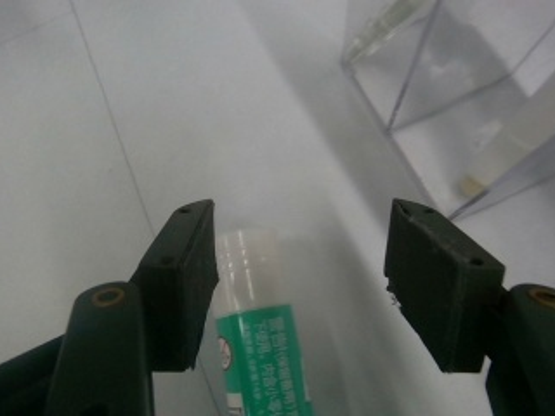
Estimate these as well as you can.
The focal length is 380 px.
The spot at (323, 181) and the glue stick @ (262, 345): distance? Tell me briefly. 0.068 m or so.
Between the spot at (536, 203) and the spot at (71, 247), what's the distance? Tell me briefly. Looks like 0.178 m.
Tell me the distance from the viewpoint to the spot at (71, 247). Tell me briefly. Depth: 0.150 m.
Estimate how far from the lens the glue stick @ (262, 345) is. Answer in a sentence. The glue stick @ (262, 345) sits about 0.109 m away.
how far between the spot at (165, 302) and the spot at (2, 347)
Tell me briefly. Somewhere around 0.115 m.
